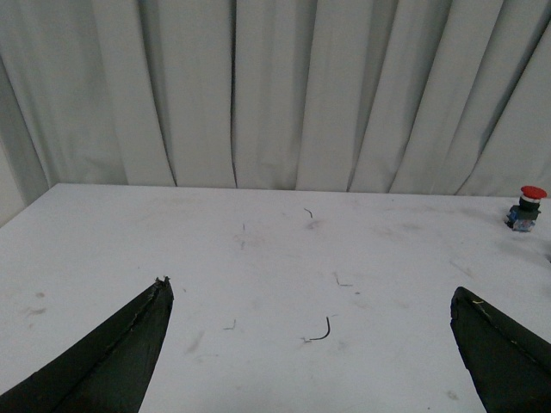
**Question:** Camera distance of the red button @ (526, 208)? I need it in centimeters.
**Answer:** Around 58.7 centimeters.

**Question:** Depth estimate for point (340, 182), please. I need it in centimeters.
**Answer:** 68.9 centimeters from the camera.

**Question:** Can you tell if point (143, 382) is closer to the camera than point (349, 63)? Reply YES or NO.
**Answer:** YES

**Question:** Quick check: how far is point (102, 83) from point (143, 382)? I need it in centimeters.
**Answer:** About 61.5 centimeters, straight-line.

